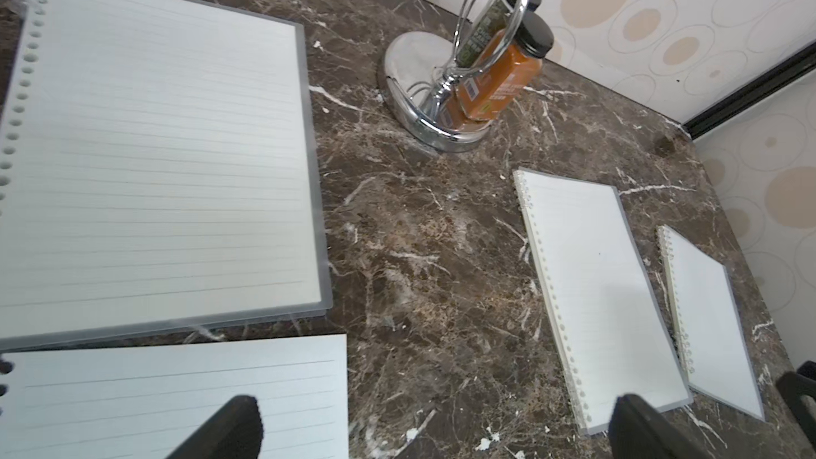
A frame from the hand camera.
Operator: Would the hand remain short of the loose page at [132, 421] following a 20 centimeters forward move along its axis?
1: Yes
2: No
Robot: 2
Operator: Do you need to move left to be aligned with the loose page at [132, 421]?
1: Yes
2: No
Robot: 1
Operator: To point my fingers straight at the loose page at [132, 421], up or down in my image?
1: down
2: up
Robot: 1
